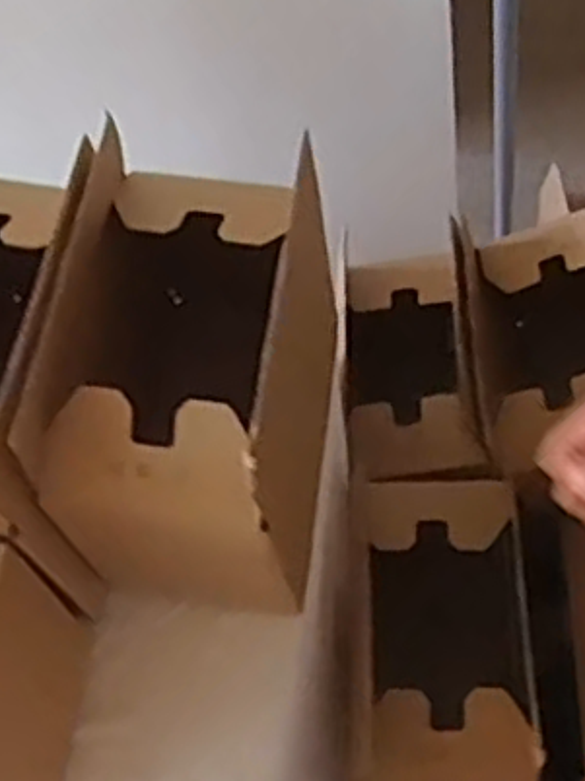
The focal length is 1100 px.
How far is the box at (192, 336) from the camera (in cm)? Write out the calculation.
Endpoints: (307, 134), (248, 609)
Real size ≈ 30.8 cm
Size in the image = √((307 - 248)² + (609 - 134)²) = 479 px
Distance from the camera = focal length × real size / size in the image = 1100 × 30.8 / 479 = 70.7 cm
